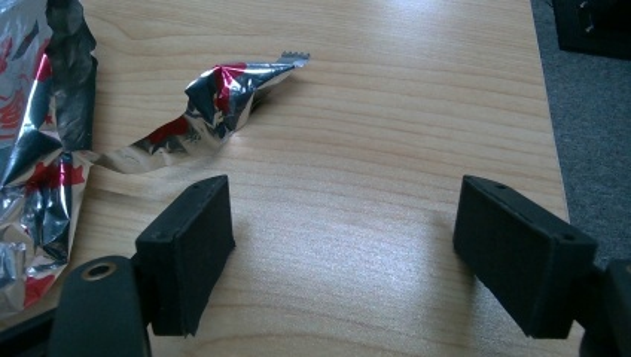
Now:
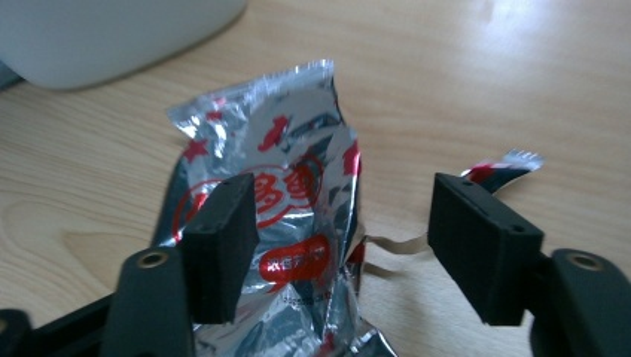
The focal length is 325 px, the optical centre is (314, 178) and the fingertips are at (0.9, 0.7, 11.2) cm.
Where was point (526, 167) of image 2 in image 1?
[289, 64]
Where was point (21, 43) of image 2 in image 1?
out of view
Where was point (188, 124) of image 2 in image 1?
out of view
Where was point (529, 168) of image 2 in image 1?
[294, 66]
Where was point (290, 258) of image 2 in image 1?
out of view
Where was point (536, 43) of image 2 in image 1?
out of view
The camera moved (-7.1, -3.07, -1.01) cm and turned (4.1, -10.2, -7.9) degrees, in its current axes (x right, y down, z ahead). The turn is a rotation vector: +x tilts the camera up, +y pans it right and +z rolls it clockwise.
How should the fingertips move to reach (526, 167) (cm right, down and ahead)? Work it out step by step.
Same point in image 1: (289, 64)
Lens distortion: small
Without the rotation = (289, 64) rotated by (-4.1, 10.2, 7.9) degrees = (361, 91)
Shift in x = 361 - 526 = -165 px
Pixels from centre = 361 - 314 = 47 px
Depth = (focal length * move right - pixels from centre * move ahead) / shift = (325 * (-7.1) - 47 * (-1.01)) / (-165) = (-2307.5 - (-47.47)) / (-165) = -2260.03 / (-165) = 13.7 cm
Right of the camera = (x - centre x) * depth / focal length = (526 - 314) * 13.7 / 325 = 8.9 cm
Down from the camera = (y - centre y) * depth / focal length = (167 - 178) * 13.7 / 325 = -0.5 cm
From the fingertips = (right, down, depth) - fingertips = (8.9, -0.5, 13.7) - (0.9, 0.7, 11.2) = (8.0, -1.2, 2.5) cm
Between the fingers? no
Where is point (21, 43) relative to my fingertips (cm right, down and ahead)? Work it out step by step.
Same point in image 1: out of view, so can't triangulate
Depth ≈ 18.5 cm
Right of the camera = (x - centre x) * depth / focal length = (21 - 314) * 18.5 / 325 = -16.7 cm
Down from the camera = (y - centre y) * depth / focal length = (43 - 178) * 18.5 / 325 = -7.7 cm
From the fingertips = (right, down, depth) - fingertips = (-16.7, -7.7, 18.5) - (0.9, 0.7, 11.2) = (-17.6, -8.4, 7.3) cm
Between the fingers? no
